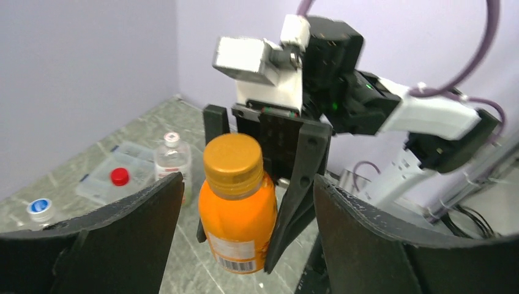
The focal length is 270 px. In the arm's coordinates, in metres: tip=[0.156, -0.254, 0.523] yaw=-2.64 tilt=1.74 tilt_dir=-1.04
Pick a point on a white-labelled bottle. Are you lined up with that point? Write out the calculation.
White-labelled bottle: pixel (46, 215)
Where the gripper would land, going straight down: (235, 234)
Offset right in the picture ≈ -0.290 m
Offset up in the picture ≈ 0.145 m
Picture right, in the arm's axes = (cos(yaw), sin(yaw)) = (cos(-2.64), sin(-2.64)) = (-0.877, -0.481)
Picture up, in the arm's axes = (-sin(yaw), cos(yaw)) = (0.481, -0.877)
Move = offset right * picture right + offset up * picture up = -0.290 * (-0.877, -0.481) + 0.145 * (0.481, -0.877) = (0.324, 0.012) m
Goal = tip + move = (0.156, -0.254) + (0.324, 0.012) = (0.480, -0.242) m
Distance to move = sqrt(0.324^2 + 0.012^2) = 0.324 m
Lined up (within 0.02 m)? 0.324 >= 0.02, so no
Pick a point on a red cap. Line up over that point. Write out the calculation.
Red cap: pixel (119, 176)
Where the gripper would land, going straight down: (235, 234)
Offset right in the picture ≈ -0.199 m
Offset up in the picture ≈ 0.221 m
Picture right, in the arm's axes = (cos(yaw), sin(yaw)) = (cos(-2.64), sin(-2.64)) = (-0.877, -0.481)
Picture up, in the arm's axes = (-sin(yaw), cos(yaw)) = (0.481, -0.877)
Move = offset right * picture right + offset up * picture up = -0.199 * (-0.877, -0.481) + 0.221 * (0.481, -0.877) = (0.281, -0.098) m
Goal = tip + move = (0.156, -0.254) + (0.281, -0.098) = (0.437, -0.352) m
Distance to move = sqrt(0.281^2 + (-0.098)^2) = 0.298 m
Lined up before the move (within 0.02 m)? 0.298 >= 0.02, so no
